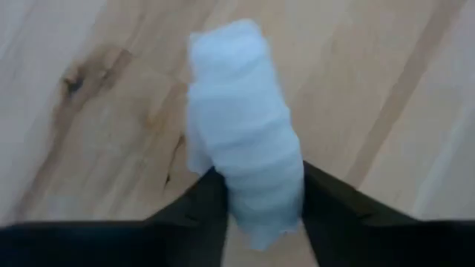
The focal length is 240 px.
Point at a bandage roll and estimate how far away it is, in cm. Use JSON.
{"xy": [245, 127], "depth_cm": 7.6}
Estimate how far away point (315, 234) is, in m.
0.079
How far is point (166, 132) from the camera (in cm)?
9.2
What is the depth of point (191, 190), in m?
0.074
